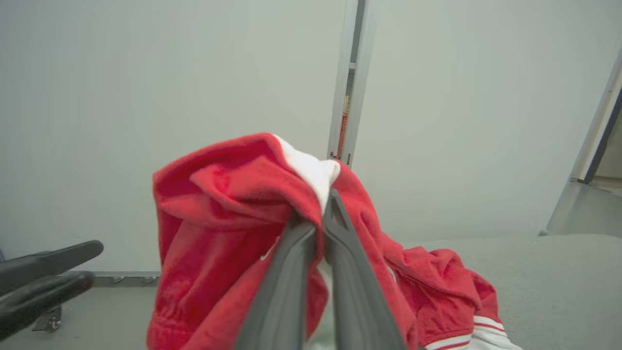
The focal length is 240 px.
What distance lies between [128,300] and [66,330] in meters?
0.150

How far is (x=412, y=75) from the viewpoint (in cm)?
68.7

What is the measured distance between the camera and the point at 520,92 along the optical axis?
753 millimetres

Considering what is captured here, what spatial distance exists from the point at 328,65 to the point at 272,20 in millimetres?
178

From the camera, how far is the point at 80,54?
530 millimetres

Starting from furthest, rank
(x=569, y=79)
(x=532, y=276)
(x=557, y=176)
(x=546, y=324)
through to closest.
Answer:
(x=557, y=176) > (x=569, y=79) > (x=532, y=276) > (x=546, y=324)

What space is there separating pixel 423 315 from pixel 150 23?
2.536 feet

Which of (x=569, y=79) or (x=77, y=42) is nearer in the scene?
(x=77, y=42)

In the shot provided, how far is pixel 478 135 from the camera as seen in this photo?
780 millimetres

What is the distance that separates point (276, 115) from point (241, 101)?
0.322 feet

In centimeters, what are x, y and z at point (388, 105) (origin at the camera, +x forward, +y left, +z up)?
(70.6, -23.0, 20.5)

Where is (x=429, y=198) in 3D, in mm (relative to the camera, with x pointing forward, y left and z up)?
(834, -417, -86)

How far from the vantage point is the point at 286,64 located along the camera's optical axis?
62.6cm

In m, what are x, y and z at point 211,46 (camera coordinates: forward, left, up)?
(0.578, 0.245, 0.313)

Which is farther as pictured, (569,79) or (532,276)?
(569,79)

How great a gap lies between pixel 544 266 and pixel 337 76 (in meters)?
0.646

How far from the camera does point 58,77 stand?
21.12 inches

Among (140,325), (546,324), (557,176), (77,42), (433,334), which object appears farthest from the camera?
(557,176)

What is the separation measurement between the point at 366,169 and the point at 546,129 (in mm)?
679

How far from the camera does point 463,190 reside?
2.768 ft

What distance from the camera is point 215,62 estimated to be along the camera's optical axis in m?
0.593

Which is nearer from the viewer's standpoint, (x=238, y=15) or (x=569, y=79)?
(x=238, y=15)

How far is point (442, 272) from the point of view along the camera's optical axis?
12.69 inches
